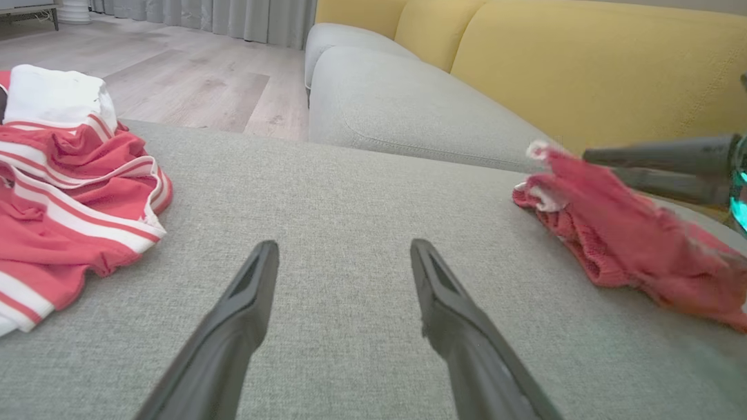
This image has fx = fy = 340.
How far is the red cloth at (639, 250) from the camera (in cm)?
23.9
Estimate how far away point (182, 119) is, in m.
1.338
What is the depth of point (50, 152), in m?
0.219
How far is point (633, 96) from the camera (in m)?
0.679
